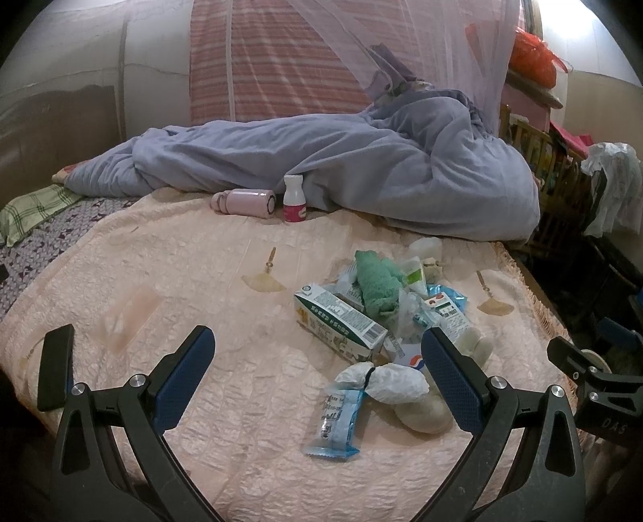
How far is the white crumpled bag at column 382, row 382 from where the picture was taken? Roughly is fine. Roughly 21 centimeters.
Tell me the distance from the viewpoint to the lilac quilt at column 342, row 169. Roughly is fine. About 46 centimeters from the camera.
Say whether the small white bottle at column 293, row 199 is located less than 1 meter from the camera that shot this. yes
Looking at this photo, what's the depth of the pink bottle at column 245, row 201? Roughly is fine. 52 centimeters from the camera.
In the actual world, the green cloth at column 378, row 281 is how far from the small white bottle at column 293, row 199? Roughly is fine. roughly 29 centimeters
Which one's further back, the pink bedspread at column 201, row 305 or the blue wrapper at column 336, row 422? I think the pink bedspread.
